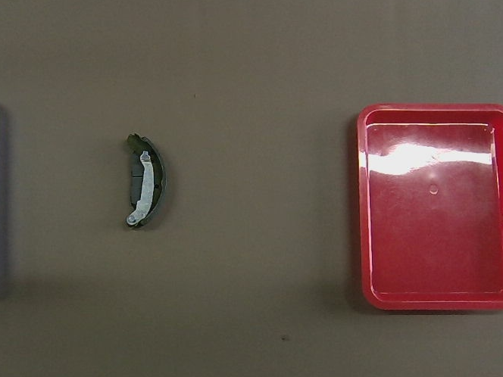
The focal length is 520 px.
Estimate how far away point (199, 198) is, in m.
0.861
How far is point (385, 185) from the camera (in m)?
0.856
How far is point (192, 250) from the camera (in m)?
0.852
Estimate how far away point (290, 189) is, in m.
0.862
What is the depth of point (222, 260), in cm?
84.8
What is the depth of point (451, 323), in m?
0.839
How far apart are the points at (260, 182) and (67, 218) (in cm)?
32.6
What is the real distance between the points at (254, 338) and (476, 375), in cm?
35.7
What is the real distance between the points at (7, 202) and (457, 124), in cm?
76.0
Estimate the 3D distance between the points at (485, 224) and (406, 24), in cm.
36.3
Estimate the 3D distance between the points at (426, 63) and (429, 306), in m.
0.408
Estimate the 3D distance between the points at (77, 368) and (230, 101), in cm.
50.7
